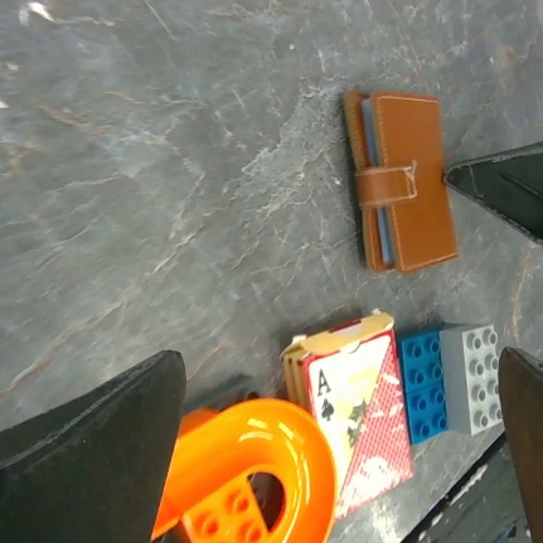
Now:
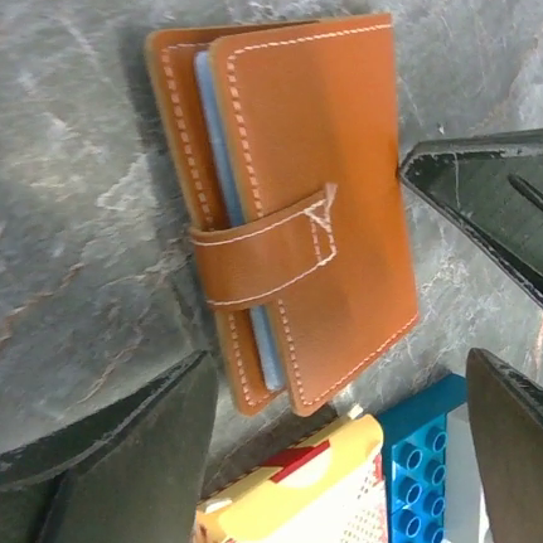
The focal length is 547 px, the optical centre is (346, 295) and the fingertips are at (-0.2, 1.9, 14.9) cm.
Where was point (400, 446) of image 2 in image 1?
[407, 343]
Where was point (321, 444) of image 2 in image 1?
[357, 321]
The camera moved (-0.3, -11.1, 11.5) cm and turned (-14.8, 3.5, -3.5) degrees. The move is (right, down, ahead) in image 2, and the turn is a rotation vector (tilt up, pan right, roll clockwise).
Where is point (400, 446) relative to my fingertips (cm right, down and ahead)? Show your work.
Match in image 1: (407, 343)
Lens distortion: small
Without the rotation = (407, 343) rotated by (14.8, -3.5, 3.5) degrees = (375, 203)
Disparity in y = 203 − 446 = -243 px
Pixels from centre = 203 − 295 = -92 px
Depth = (focal length × move down − pixels from centre × move ahead) ÷ disparity = (547 × (-11.1) − (-92) × 11.5) ÷ (-243) = (-6071.7 − (-1058)) ÷ (-243) = -5013.7 ÷ (-243) = 20.6 cm
Right of the camera = (x − centre x) × depth ÷ focal length = (400 − 346) × 20.6 ÷ 547 = 2.0 cm
Down from the camera = (y − centre y) × depth ÷ focal length = (446 − 295) × 20.6 ÷ 547 = 5.7 cm
Offset = (right, down, depth) − fingertips = (2.0, 5.7, 20.6) − (-0.2, 1.9, 14.9) = (2.2, 3.8, 5.7) cm
Between the fingers? no
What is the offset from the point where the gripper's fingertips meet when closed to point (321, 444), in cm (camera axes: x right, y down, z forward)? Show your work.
Match in image 1: (357, 321)
Lens distortion: small
Without the rotation = (357, 321) rotated by (14.8, -3.5, 3.5) degrees = (326, 178)
Disparity in y = 178 − 444 = -266 px
Pixels from centre = 178 − 295 = -117 px
Depth = (focal length × move down − pixels from centre × move ahead) ÷ disparity = (547 × (-11.1) − (-117) × 11.5) ÷ (-266) = (-6071.7 − (-1345.5)) ÷ (-266) = -4726.2 ÷ (-266) = 17.8 cm
Right of the camera = (x − centre x) × depth ÷ focal length = (321 − 346) × 17.8 ÷ 547 = -0.8 cm
Down from the camera = (y − centre y) × depth ÷ focal length = (444 − 295) × 17.8 ÷ 547 = 4.8 cm
Offset = (right, down, depth) − fingertips = (-0.8, 4.8, 17.8) − (-0.2, 1.9, 14.9) = (-0.6, 2.9, 2.9) cm
Between the fingers? no
